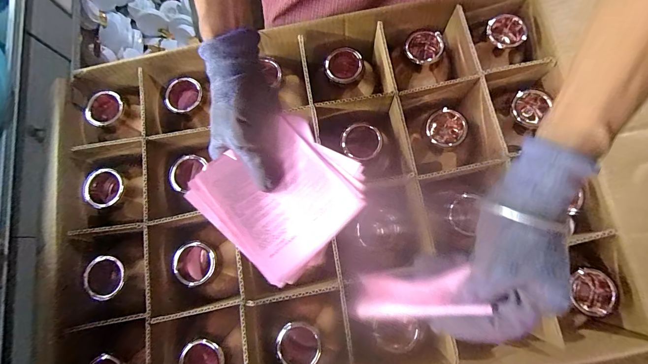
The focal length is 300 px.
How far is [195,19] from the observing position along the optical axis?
952mm

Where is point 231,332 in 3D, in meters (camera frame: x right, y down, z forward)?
(-0.118, 0.193, 0.387)

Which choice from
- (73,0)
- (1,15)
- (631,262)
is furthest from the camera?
(73,0)

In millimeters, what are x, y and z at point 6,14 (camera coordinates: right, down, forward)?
(-528, -279, 504)

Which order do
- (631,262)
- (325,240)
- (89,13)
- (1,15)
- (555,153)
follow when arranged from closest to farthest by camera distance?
1. (555,153)
2. (325,240)
3. (631,262)
4. (1,15)
5. (89,13)

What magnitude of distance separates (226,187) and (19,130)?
0.47m

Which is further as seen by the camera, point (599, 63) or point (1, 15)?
point (1, 15)

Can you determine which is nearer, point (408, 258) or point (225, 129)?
point (225, 129)

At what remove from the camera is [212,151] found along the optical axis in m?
0.30

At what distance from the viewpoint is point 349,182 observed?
0.27m

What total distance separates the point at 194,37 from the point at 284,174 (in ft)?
2.80

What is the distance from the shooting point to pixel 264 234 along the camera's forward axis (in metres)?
0.27

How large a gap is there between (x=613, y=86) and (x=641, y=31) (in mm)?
35

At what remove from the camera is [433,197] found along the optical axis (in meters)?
0.43

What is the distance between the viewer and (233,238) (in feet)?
0.89

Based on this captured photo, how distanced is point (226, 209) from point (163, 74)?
0.920 feet

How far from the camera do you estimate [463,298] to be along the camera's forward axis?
0.24 m

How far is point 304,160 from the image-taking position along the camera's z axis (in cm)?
28.7

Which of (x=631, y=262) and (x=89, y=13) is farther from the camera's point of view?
(x=89, y=13)

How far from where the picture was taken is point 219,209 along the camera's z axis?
274 mm

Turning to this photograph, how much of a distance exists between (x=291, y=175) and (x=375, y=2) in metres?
0.41

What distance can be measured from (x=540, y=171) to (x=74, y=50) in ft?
2.90

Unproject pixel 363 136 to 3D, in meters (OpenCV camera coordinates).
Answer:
(0.051, -0.058, 0.392)
